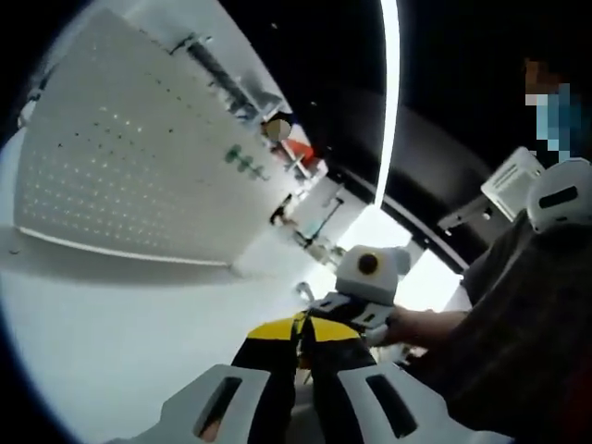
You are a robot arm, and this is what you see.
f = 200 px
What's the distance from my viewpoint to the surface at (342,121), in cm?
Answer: I'd say 307.1 centimeters.
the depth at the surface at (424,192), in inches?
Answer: Estimated at 130.2 inches.
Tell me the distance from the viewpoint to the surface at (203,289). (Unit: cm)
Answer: It's about 44.8 centimeters away.
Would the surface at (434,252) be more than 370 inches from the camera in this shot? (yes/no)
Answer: no
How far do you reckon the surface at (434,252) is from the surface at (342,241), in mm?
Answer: 2679 millimeters
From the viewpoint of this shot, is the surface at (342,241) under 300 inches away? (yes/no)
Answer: yes
